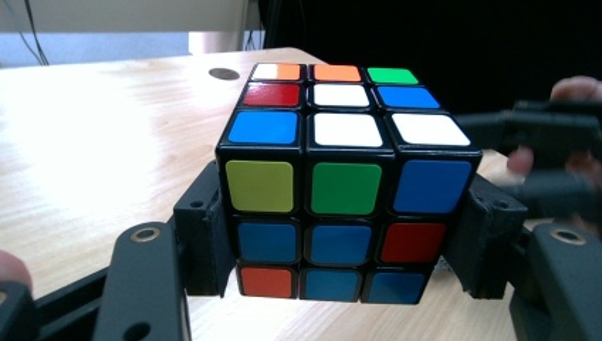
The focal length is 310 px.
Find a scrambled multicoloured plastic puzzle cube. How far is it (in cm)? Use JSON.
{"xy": [344, 179], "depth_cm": 7.3}
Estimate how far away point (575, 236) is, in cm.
6.3
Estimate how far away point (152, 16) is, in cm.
146.6
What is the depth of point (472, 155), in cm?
7.0
